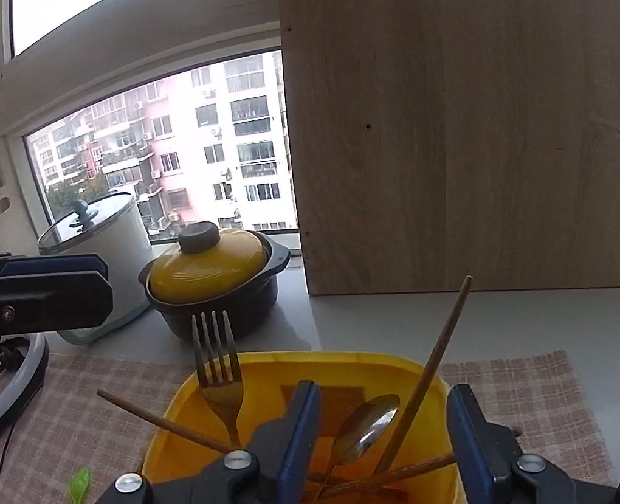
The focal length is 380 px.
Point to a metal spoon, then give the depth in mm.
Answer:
[367, 427], 178 mm

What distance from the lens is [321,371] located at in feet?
0.636

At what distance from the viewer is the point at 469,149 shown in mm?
374

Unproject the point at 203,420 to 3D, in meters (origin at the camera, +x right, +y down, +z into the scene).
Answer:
(-0.063, 0.092, 0.190)

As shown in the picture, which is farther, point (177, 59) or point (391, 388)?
point (177, 59)

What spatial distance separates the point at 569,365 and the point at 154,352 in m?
0.477

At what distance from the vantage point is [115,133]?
0.574m

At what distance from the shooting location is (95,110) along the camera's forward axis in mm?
557

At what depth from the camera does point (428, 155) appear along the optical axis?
38.7 cm

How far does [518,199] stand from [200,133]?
0.464 m

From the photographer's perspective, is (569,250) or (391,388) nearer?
(391,388)

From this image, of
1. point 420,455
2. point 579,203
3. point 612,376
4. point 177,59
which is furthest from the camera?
point 177,59

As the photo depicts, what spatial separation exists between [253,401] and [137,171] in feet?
1.749

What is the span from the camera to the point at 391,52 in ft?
1.155

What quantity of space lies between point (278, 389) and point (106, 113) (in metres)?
0.590

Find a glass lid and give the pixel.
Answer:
(93, 224)

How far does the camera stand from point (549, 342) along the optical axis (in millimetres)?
336

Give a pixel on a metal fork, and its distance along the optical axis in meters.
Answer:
(218, 368), 0.189 meters

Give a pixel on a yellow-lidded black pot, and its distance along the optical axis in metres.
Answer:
(212, 277), 0.392 metres

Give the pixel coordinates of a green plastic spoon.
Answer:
[78, 490]

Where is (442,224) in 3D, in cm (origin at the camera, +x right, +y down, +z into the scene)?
(15.3, -3.4, 41.4)

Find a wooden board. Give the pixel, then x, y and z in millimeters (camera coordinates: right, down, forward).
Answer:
(492,131), at (193, -138, 361)

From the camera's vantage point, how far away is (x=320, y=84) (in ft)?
1.253
